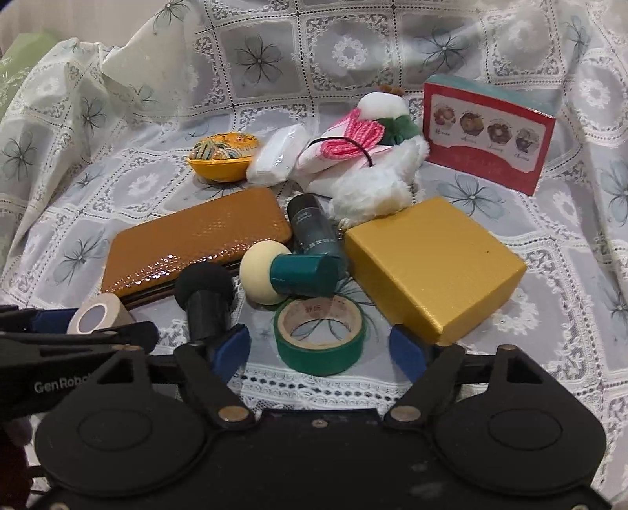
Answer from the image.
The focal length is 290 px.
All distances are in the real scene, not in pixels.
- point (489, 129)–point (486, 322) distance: 193 millimetres
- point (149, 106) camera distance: 395 millimetres
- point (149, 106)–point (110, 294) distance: 406 millimetres
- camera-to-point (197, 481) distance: 35 millimetres
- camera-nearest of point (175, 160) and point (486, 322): point (486, 322)
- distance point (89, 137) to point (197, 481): 550 millimetres
